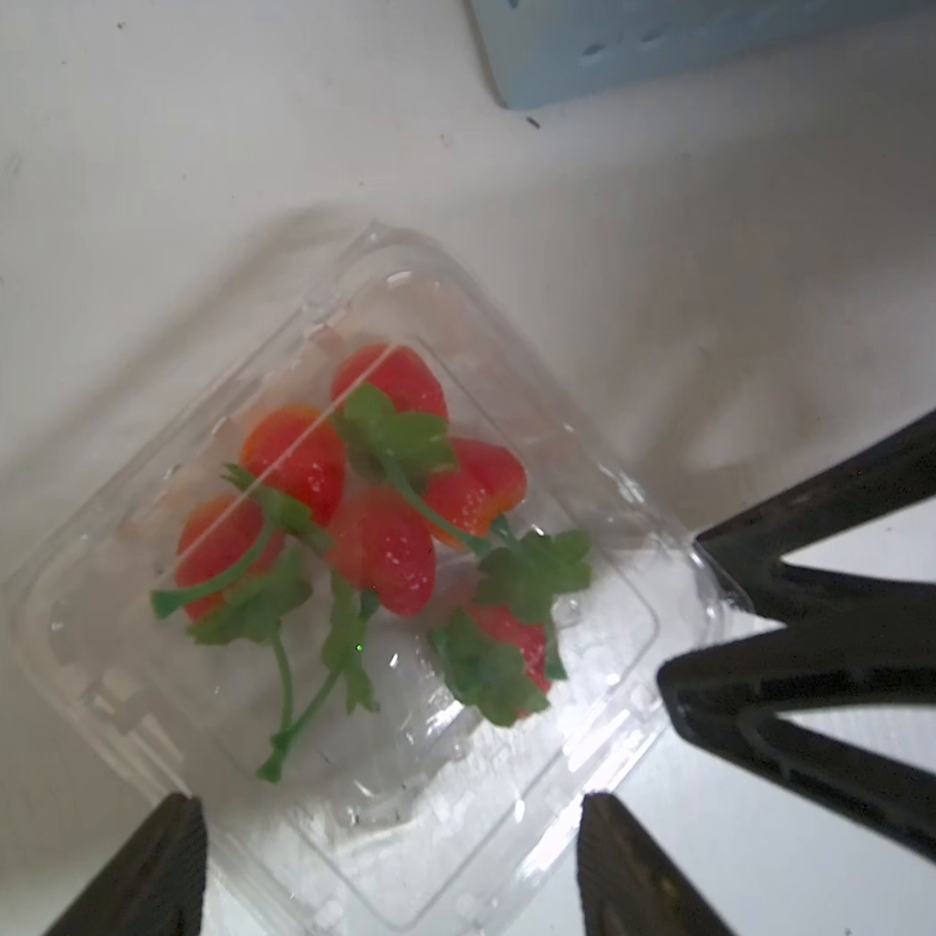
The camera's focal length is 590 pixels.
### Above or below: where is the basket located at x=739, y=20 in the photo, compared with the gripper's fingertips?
The basket located at x=739, y=20 appears above the gripper's fingertips in the photo.

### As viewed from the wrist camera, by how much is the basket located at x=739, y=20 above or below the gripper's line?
Shift 4.7 inches up to line up.

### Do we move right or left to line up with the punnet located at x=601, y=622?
My answer: right.

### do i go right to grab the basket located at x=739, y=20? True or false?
True.

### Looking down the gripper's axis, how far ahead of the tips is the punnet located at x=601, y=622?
Estimated 2.0 inches.

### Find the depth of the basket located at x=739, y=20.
About 5.5 inches from the camera.

